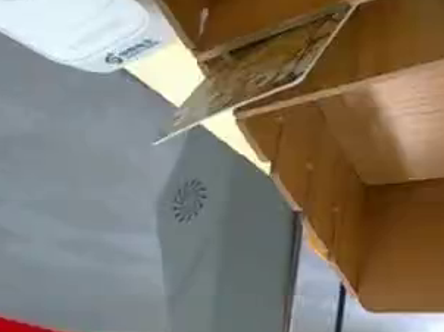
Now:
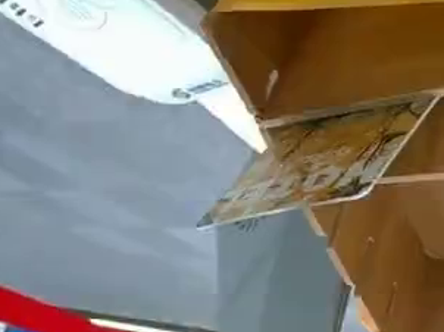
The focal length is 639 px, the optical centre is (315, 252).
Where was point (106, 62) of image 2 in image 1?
[37, 31]
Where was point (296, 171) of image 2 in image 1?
[236, 81]
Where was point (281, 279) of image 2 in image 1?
[227, 265]
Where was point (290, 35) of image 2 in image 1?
out of view
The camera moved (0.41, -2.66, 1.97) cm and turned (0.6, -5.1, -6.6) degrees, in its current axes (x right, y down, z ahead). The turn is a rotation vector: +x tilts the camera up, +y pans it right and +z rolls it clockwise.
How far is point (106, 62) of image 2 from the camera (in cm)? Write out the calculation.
Match in image 1: (37, 31)
Lens distortion: small
Without the rotation = (37, 31) rotated by (-0.6, 5.1, 6.6) degrees = (129, 19)
Disparity in y = 19 - 62 = -43 px
Pixels from centre = 19 - 252 = -233 px
Depth = (focal length * move down - pixels from centre * move ahead) / disparity = (639 * (-2.66) - (-233) * 1.97) / (-43) = (-1699.74 - (-459.01)) / (-43) = -1240.73 / (-43) = 28.9 cm
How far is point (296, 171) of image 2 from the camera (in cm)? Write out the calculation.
Match in image 1: (236, 81)
Lens distortion: small
Without the rotation = (236, 81) rotated by (-0.6, 5.1, 6.6) degrees = (313, 84)
Disparity in y = 84 - 171 = -87 px
Pixels from centre = 84 - 252 = -168 px
Depth = (focal length * move down - pixels from centre * move ahead) / disparity = (639 * (-2.66) - (-168) * 1.97) / (-87) = (-1699.74 - (-330.96)) / (-87) = -1368.78 / (-87) = 15.7 cm
